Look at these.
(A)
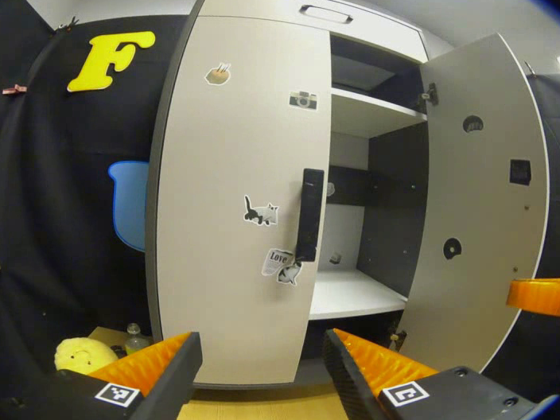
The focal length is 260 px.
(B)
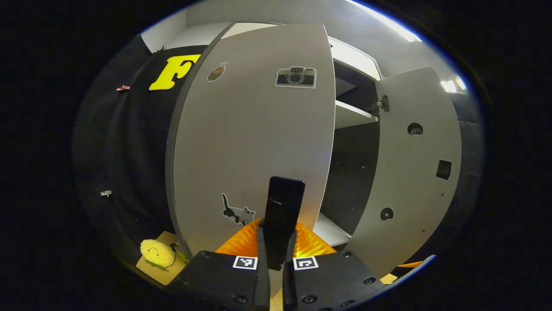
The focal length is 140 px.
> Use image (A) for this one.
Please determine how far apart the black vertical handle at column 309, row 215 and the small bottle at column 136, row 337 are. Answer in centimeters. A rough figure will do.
52 cm
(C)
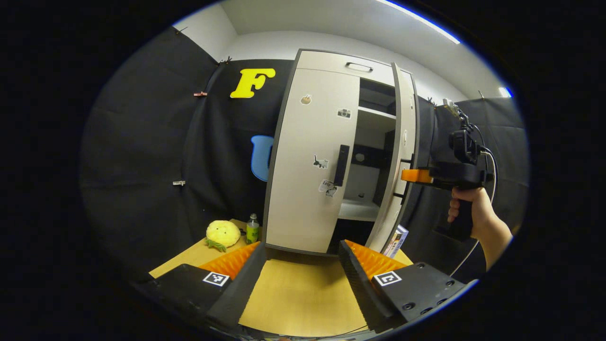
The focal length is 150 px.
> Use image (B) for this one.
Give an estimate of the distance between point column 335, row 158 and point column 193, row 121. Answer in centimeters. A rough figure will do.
53 cm
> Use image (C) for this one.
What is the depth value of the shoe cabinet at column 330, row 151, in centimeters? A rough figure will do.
49 cm
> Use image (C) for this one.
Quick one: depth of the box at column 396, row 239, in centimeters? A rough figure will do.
55 cm
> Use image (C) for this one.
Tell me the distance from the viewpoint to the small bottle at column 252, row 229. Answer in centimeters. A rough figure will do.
67 cm
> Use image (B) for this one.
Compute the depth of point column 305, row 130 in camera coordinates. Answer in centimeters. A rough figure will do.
15 cm
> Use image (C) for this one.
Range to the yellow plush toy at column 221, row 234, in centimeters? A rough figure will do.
61 cm
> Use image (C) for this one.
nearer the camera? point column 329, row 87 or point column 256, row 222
Point column 329, row 87
